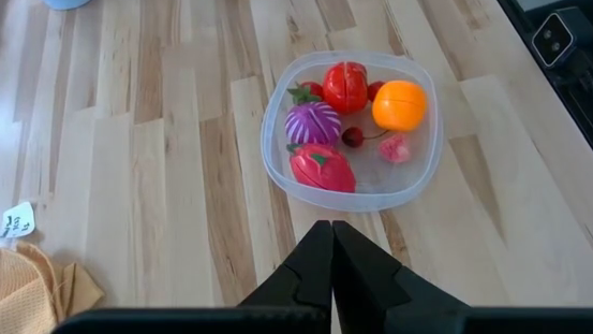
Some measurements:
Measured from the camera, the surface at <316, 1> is 19.0 inches away.
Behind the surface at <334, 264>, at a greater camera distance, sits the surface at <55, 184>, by 12.8 inches.
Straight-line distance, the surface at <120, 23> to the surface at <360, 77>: 14.8 inches.
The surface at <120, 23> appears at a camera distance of 20.3 inches.
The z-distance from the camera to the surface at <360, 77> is 14.2 inches.
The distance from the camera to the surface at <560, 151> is 13.6 inches.
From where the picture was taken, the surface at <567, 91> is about 14.5 inches away.
